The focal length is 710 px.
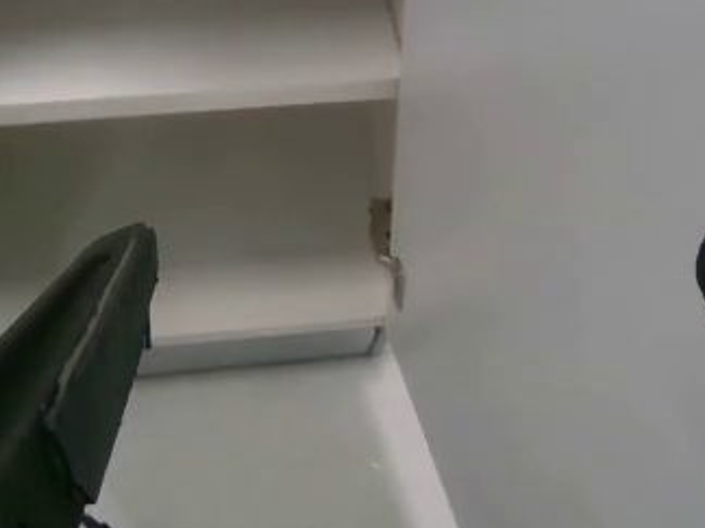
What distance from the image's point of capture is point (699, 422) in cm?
22.5

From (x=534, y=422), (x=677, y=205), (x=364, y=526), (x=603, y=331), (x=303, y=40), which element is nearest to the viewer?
(x=677, y=205)

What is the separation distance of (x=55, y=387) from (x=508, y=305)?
0.991 ft

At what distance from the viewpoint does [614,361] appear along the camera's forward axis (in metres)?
0.270

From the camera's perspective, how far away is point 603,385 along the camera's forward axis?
11.12 inches

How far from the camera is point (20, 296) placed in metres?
0.704

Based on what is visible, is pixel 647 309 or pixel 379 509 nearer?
pixel 647 309

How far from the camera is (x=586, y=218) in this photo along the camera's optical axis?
0.870 ft

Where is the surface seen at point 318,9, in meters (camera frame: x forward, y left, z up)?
(0.514, 0.024, 0.184)

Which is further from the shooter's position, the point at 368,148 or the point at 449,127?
the point at 368,148

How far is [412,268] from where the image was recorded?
1.814 ft

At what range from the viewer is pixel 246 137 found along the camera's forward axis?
821 millimetres

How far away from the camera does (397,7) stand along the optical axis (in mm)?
484

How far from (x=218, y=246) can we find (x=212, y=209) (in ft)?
0.164

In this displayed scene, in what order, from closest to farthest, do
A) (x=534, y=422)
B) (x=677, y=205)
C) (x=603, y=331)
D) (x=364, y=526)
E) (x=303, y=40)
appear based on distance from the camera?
(x=677, y=205)
(x=603, y=331)
(x=534, y=422)
(x=303, y=40)
(x=364, y=526)

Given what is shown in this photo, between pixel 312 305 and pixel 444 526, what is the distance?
252 millimetres

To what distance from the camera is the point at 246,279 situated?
713 millimetres

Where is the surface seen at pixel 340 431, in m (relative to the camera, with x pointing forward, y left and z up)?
(0.748, 0.013, -0.177)

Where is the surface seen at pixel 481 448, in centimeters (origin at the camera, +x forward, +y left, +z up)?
(46.8, -8.6, -12.3)

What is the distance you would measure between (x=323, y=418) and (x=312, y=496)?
8.4 centimetres

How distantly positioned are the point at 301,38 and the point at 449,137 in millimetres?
157

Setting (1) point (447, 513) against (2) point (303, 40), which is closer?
(2) point (303, 40)

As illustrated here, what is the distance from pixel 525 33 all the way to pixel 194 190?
1.819ft
